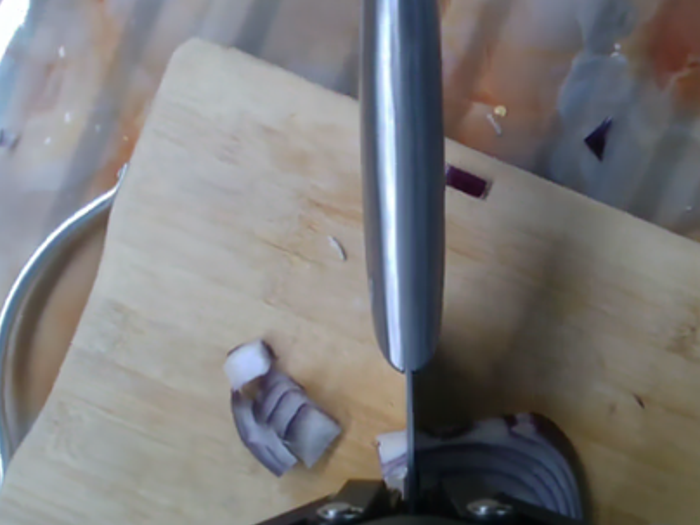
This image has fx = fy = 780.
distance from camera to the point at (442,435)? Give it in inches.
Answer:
Around 10.4 in.
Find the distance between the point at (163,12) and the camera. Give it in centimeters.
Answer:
Estimated at 29.4 cm.
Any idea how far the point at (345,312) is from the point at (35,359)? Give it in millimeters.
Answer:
They're about 118 mm apart.
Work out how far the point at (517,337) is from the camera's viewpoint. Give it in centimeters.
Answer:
The camera is 27.0 cm from the point at (517,337).
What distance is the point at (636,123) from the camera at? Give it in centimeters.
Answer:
About 28.0 cm from the camera.
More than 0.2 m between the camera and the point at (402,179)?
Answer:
No
